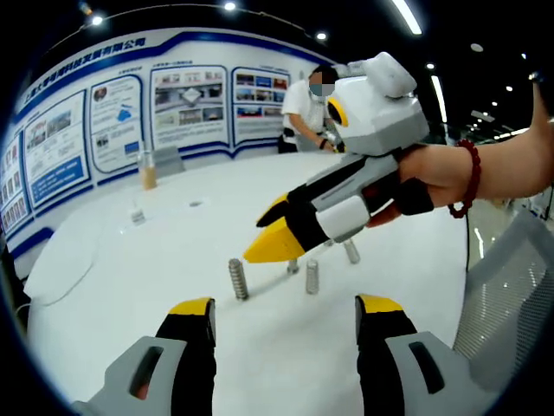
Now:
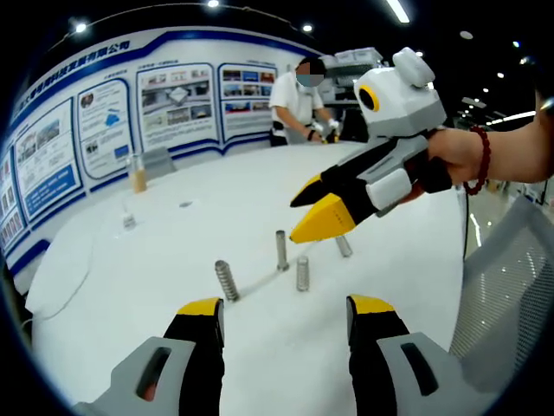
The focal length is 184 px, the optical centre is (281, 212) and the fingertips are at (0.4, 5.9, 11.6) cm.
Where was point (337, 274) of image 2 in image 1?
[345, 279]
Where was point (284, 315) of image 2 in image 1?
[293, 315]
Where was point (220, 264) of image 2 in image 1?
[234, 262]
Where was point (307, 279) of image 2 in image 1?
[317, 282]
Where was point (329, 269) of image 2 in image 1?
[337, 273]
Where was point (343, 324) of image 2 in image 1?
[351, 324]
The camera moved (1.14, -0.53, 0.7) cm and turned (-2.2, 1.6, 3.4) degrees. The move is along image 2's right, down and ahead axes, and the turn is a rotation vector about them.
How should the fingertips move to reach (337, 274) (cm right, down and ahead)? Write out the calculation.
Same point in image 1: (345, 279)
Lens distortion: small
Without the rotation = (345, 279) rotated by (2.2, -1.6, -3.4) degrees = (342, 267)
Disparity in y = 267 − 274 = -7 px, too small to triangulate
Depth by eye ≈ 22.4 cm
Right of the camera ≈ 7.3 cm
Down from the camera ≈ 8.1 cm
From the fingertips = (right, down, depth) − fingertips = (7.3, 8.1, 22.4) − (0.4, 5.9, 11.6) = (6.9, 2.2, 10.8) cm
Between the fingers? no
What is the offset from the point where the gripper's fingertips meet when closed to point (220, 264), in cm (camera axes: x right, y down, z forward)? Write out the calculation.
Same point in image 1: (234, 262)
Lens distortion: too large to triangulate
Depth by eye ≈ 17.3 cm
Right of the camera ≈ -6.2 cm
Down from the camera ≈ 5.3 cm
From the fingertips = (right, down, depth) − fingertips = (-6.2, 5.3, 17.3) − (0.4, 5.9, 11.6) = (-6.6, -0.6, 5.7) cm
Between the fingers? no
